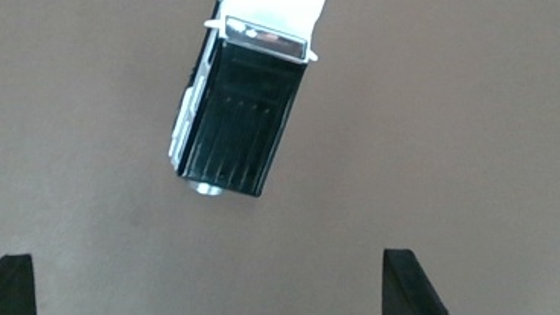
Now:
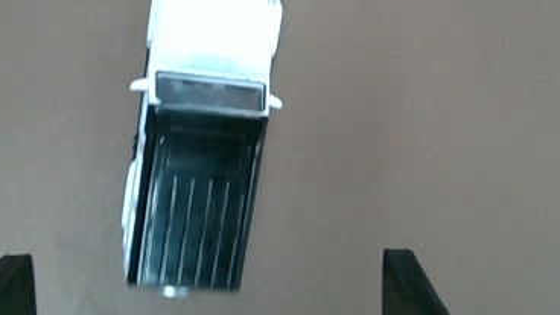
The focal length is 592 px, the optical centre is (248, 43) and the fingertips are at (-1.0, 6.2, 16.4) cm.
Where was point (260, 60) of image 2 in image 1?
[305, 23]
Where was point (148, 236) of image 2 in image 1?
[200, 139]
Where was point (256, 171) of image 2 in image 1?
[289, 106]
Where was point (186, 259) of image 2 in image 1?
[224, 163]
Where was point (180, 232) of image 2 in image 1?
[224, 141]
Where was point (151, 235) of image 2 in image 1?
[202, 138]
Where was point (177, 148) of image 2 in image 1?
[234, 75]
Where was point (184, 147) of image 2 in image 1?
[239, 76]
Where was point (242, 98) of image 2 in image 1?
[289, 47]
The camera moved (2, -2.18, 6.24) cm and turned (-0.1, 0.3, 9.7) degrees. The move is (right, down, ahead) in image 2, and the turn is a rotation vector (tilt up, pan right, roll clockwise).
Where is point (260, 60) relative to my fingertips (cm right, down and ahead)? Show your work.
Same point in image 1: (305, 23)
Lens distortion: small
Corrected for the turn = (305, 23) rotated by (0.1, -0.3, -9.7) degrees = (298, 13)
Parallax in y = 13 - 60 = -47 px
Pixels from centre = 13 - 43 = -30 px
Depth = (focal length * move down - pixels from centre * move ahead) / parallax = (592 * (-2.18) - (-30) * 6.24) / (-47) = (-1290.56 - (-187.2)) / (-47) = -1103.36 / (-47) = 23.5 cm
Right of the camera = (x - centre x) * depth / focal length = (260 - 248) * 23.5 / 592 = 0.5 cm
Down from the camera = (y - centre y) * depth / focal length = (60 - 43) * 23.5 / 592 = 0.7 cm
From the fingertips = (right, down, depth) - fingertips = (0.5, 0.7, 23.5) - (-1.0, 6.2, 16.4) = (1.5, -5.5, 7.1) cm
Would closing now pinch that exact spot? no
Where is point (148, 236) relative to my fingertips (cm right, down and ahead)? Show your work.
Same point in image 1: (200, 139)
Lens distortion: small
Corrected for the turn = (200, 139) rotated by (0.1, -0.3, -9.7) degrees = (214, 145)
Parallax in y = 145 - 236 = -91 px
Pixels from centre = 145 - 43 = 102 px
Depth = (focal length * move down - pixels from centre * move ahead) / parallax = (592 * (-2.18) - 102 * 6.24) / (-91) = (-1290.56 - 636.48) / (-91) = -1927.04 / (-91) = 21.2 cm
Right of the camera = (x - centre x) * depth / focal length = (148 - 248) * 21.2 / 592 = -3.6 cm
Down from the camera = (y - centre y) * depth / focal length = (236 - 43) * 21.2 / 592 = 6.9 cm
From the fingertips = (right, down, depth) - fingertips = (-3.6, 6.9, 21.2) - (-1.0, 6.2, 16.4) = (-2.6, 0.7, 4.8) cm
Would closing now pinch that exact spot? no
